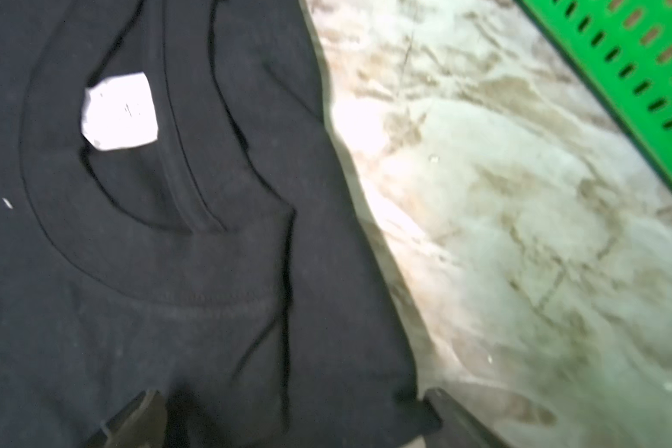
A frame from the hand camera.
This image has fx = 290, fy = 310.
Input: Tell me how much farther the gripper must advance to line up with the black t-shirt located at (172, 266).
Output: ~3.0 cm
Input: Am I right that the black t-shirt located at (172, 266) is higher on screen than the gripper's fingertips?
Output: Yes
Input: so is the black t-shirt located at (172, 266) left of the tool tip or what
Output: Yes
